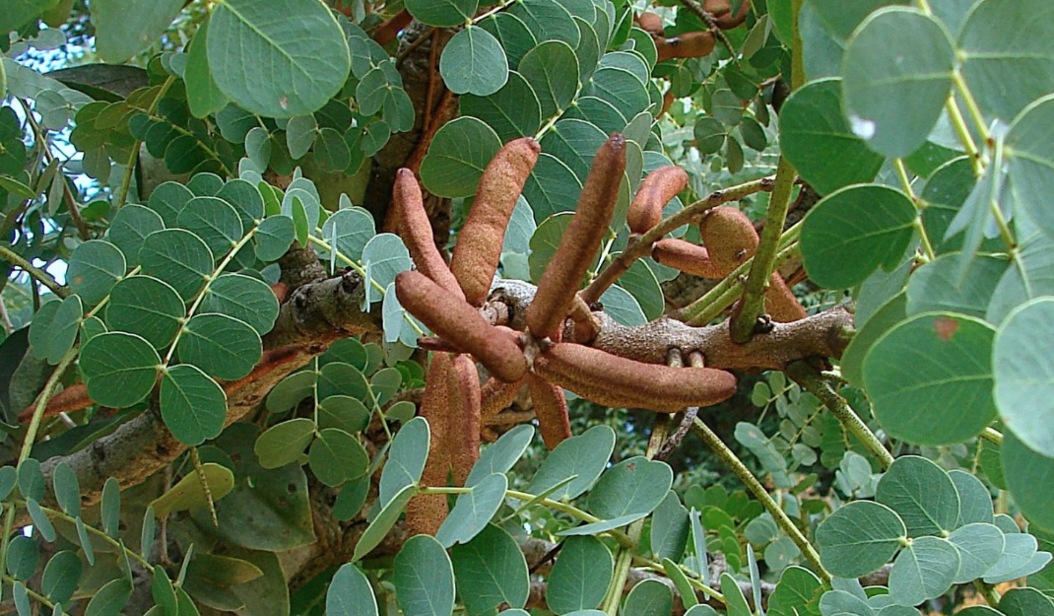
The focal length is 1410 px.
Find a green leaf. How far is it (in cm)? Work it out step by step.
Location: (896, 78)
Edges: (886, 155), (906, 8)
Size in pixels = √((906 - 886)² + (155 - 8)²) = 148 px
True size ≈ 4.6 cm
Depth = focal length · true size / size in pixels = 1410 · 4.6 / 148 = 43.8 cm
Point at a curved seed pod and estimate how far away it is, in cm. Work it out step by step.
Location: (577, 240)
Edges: (538, 335), (622, 137)
Size in pixels = √((622 - 538)² + (335 - 137)²) = 215 px
True size ≈ 8.5 cm
Depth = focal length · true size / size in pixels = 1410 · 8.5 / 215 = 55.7 cm
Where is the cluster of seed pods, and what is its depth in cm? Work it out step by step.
Location: (542, 320)
Edges: (431, 532), (529, 140)
Size in pixels = √((529 - 431)² + (532 - 140)²) = 404 px
True size ≈ 17.0 cm
Depth = focal length · true size / size in pixels = 1410 · 17.0 / 404 = 59.3 cm
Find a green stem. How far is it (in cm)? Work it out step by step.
Location: (764, 257)
Edges: (739, 342), (789, 163)
Size in pixels = √((789 - 739)² + (342 - 163)²) = 186 px
True size ≈ 8.1 cm
Depth = focal length · true size / size in pixels = 1410 · 8.1 / 186 = 61.4 cm
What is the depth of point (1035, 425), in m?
0.421
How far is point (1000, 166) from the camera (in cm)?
44.8
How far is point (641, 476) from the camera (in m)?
0.660
